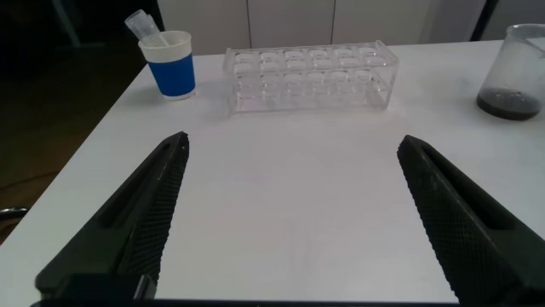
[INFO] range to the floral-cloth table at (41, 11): Not found.
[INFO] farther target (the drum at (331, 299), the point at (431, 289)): Not found.
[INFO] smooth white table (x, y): (289, 196)
